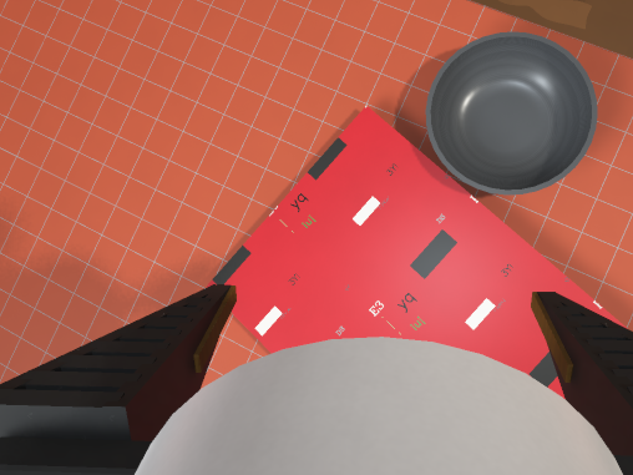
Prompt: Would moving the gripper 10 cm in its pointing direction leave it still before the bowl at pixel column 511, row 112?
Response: Yes.

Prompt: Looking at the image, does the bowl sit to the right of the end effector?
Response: Yes.

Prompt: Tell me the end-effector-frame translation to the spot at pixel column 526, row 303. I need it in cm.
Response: Right by 8 cm, down by 10 cm, forward by 17 cm.

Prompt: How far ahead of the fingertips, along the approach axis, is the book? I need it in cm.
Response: 19 cm.

